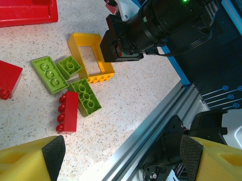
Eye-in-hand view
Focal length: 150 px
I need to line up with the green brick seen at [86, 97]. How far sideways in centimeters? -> left by 6.8
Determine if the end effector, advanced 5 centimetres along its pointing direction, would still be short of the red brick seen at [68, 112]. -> Yes.
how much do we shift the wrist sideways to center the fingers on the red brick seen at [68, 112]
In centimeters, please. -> left by 8.3
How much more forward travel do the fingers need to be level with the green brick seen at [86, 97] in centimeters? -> 16.6
